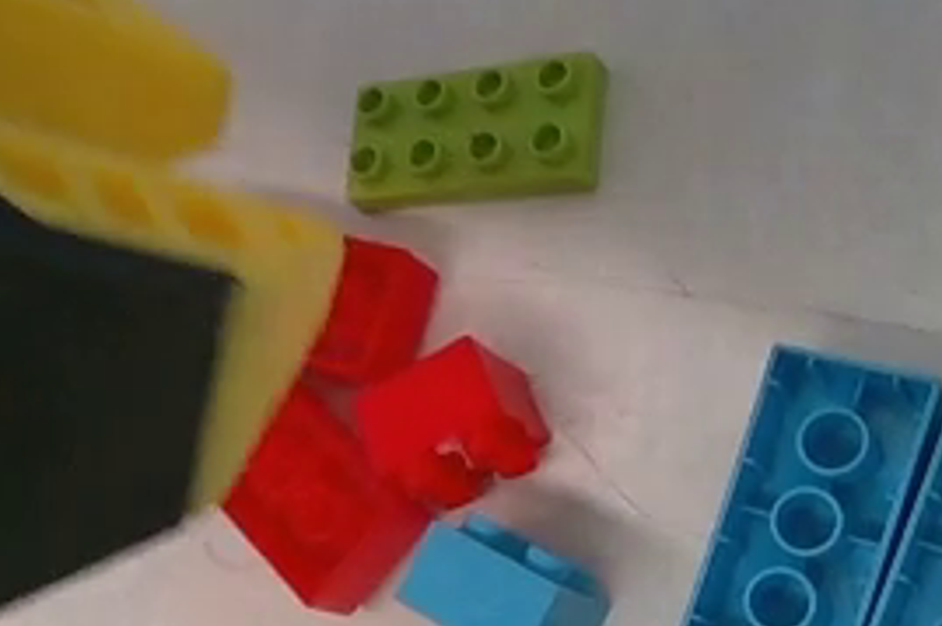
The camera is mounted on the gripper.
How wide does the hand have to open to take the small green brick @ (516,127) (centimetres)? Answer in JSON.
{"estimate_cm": 3.2}

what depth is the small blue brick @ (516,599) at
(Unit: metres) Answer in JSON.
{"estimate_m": 0.275}

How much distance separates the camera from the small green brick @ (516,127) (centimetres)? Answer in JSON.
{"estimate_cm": 32.7}

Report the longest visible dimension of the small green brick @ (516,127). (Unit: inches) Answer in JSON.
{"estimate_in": 2.5}

